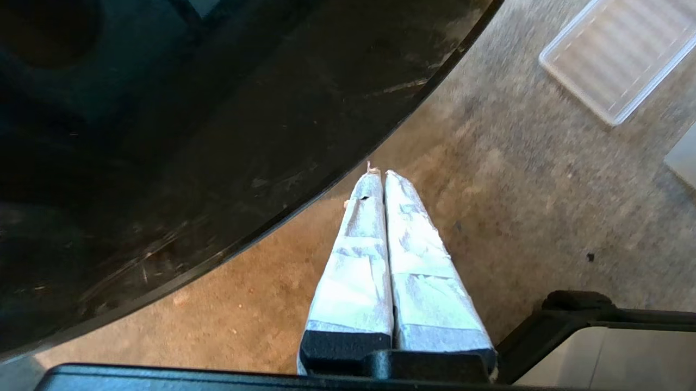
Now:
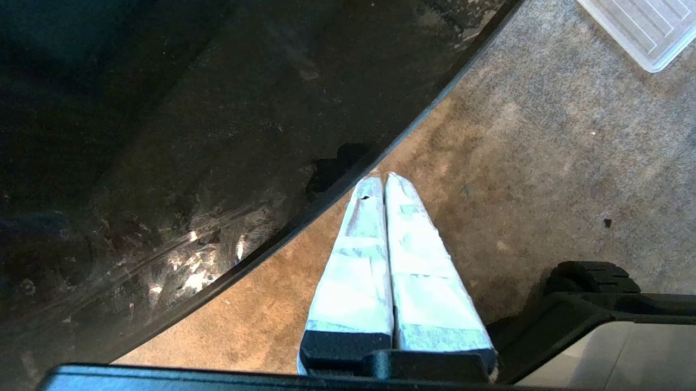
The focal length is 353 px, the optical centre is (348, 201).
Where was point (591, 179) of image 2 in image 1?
[571, 217]
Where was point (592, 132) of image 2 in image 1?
[569, 175]
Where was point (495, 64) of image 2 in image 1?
[479, 117]
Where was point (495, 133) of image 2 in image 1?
[482, 175]
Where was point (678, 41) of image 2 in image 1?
[632, 100]
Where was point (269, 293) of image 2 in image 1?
[275, 323]
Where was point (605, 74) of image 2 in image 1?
[574, 126]
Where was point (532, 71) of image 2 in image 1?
[511, 123]
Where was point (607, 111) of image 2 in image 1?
[580, 157]
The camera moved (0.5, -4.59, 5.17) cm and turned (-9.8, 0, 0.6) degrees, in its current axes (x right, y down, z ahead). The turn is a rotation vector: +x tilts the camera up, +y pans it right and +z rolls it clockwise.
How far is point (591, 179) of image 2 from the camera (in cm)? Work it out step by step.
Match in image 1: (571, 217)
Lens distortion: small
With the camera's turn undone = (571, 217) rotated by (9.8, 0, -0.6) degrees = (573, 154)
Shift in y = 154 - 179 = -25 px
Pixels from centre = 154 - 201 = -47 px
Depth = (focal length * move down - pixels from centre * move ahead) / shift = (353 * (-4.59) - (-47) * 5.17) / (-25) = (-1620.27 - (-242.99)) / (-25) = -1377.28 / (-25) = 55.1 cm
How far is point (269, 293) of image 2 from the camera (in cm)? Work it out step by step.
Match in image 1: (275, 323)
Lens distortion: small
With the camera's turn undone = (275, 323) rotated by (9.8, 0, -0.6) degrees = (279, 259)
Shift in y = 259 - 293 = -34 px
Pixels from centre = 259 - 201 = 58 px
Depth = (focal length * move down - pixels from centre * move ahead) / shift = (353 * (-4.59) - 58 * 5.17) / (-34) = (-1620.27 - 299.86) / (-34) = -1920.13 / (-34) = 56.5 cm
